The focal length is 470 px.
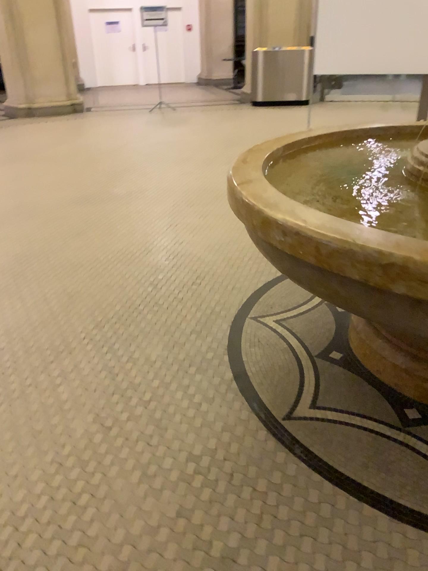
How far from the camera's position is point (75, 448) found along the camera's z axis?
1614 millimetres

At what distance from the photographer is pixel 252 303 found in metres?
2.37

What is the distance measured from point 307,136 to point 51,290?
5.29 feet

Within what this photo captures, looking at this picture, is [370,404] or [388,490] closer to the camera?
[388,490]

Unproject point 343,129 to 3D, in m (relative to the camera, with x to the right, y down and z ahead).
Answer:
(0.68, -0.78, 2.46)

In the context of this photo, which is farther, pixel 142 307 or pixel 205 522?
pixel 142 307

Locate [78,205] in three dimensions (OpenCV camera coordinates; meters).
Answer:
(-1.15, -0.63, 4.03)

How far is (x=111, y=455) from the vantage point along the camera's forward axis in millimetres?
1588

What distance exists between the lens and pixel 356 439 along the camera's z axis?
1616 millimetres

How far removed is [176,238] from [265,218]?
2009mm

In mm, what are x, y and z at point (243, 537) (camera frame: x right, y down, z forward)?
(83, 719, 1314)

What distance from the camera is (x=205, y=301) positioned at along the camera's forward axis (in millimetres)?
2512

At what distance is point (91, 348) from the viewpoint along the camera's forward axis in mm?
2146

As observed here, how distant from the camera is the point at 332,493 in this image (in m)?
1.43

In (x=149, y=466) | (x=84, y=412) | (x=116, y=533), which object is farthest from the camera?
(x=84, y=412)

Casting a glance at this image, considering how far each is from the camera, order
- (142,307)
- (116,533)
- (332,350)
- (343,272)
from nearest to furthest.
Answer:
(343,272) → (116,533) → (332,350) → (142,307)

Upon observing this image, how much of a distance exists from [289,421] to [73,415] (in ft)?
2.62

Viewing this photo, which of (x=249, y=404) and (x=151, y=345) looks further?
(x=151, y=345)

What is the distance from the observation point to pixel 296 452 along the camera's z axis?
1.57m

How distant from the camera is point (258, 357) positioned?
2055mm

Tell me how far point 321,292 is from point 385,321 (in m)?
0.20

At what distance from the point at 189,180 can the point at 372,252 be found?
3680mm

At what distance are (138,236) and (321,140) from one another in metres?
1.54
